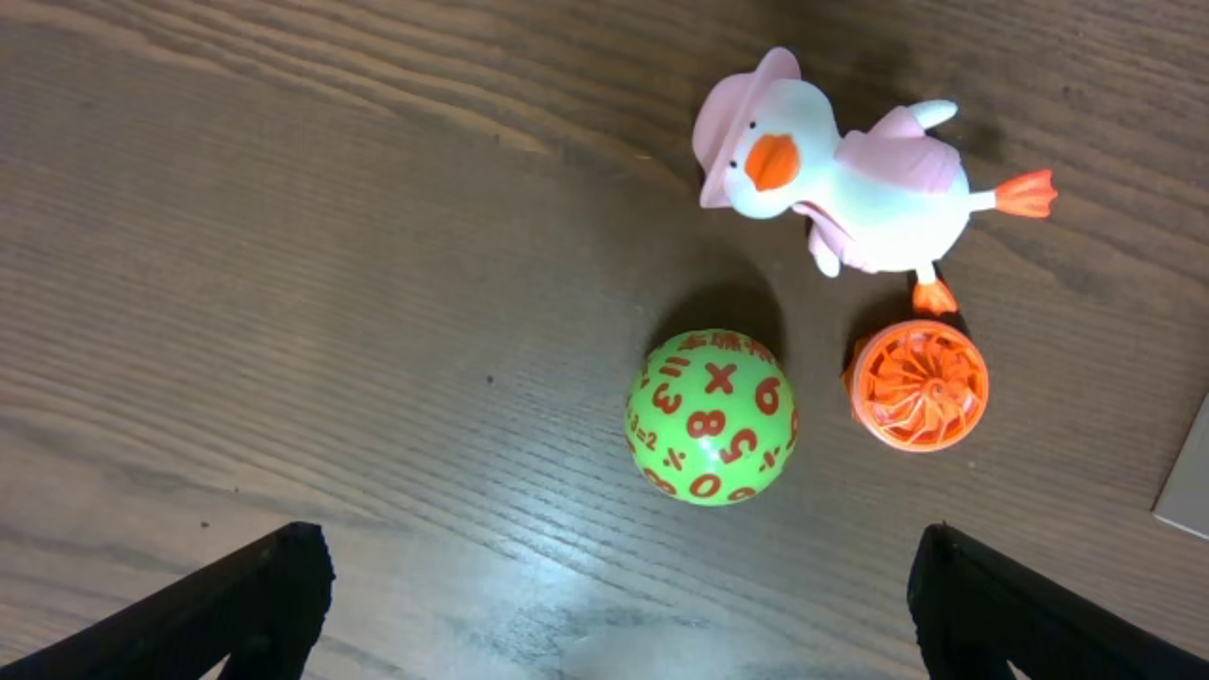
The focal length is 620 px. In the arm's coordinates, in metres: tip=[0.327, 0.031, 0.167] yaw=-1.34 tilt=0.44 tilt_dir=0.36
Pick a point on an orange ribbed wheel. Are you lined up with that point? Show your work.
Orange ribbed wheel: pixel (915, 384)
Going straight down, the gripper lands at: (627, 426)
Gap right in the image ≈ 0.111 m
Gap up in the image ≈ 0.016 m
Image right, in the arm's axes = (cos(yaw), sin(yaw)) = (cos(-1.34), sin(-1.34)) = (0.229, -0.973)
Image up, in the arm's axes = (-sin(yaw), cos(yaw)) = (0.973, 0.229)
Move = gap right · image right + gap up · image up = 0.111 · (0.229, -0.973) + 0.016 · (0.973, 0.229) = (0.041, -0.104) m
Goal = tip + move = (0.327, 0.031) + (0.041, -0.104) = (0.368, -0.073) m
Distance to move = √(0.041² + (-0.104)²) = 0.112 m
Lined up (within 0.02 m)? 0.112 ≥ 0.02, so no
